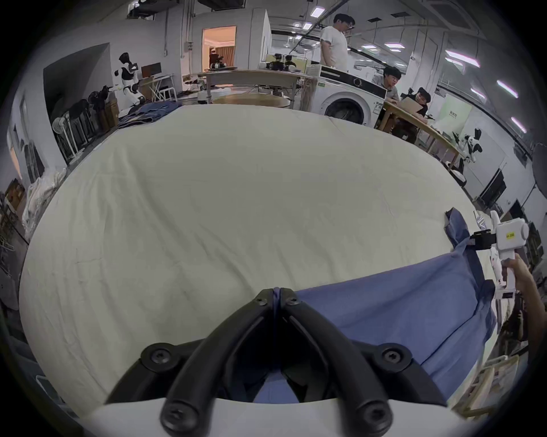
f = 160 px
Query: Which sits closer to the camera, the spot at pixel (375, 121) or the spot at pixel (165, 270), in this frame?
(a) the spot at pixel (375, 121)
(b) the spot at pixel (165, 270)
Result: (b)
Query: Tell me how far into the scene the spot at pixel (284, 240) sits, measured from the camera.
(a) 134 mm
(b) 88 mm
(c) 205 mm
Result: (c)
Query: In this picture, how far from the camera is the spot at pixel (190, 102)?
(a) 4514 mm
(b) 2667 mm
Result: (b)
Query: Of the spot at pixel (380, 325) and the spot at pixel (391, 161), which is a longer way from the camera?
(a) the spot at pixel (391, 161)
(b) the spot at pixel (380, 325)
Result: (a)
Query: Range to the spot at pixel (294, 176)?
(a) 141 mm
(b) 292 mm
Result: (b)
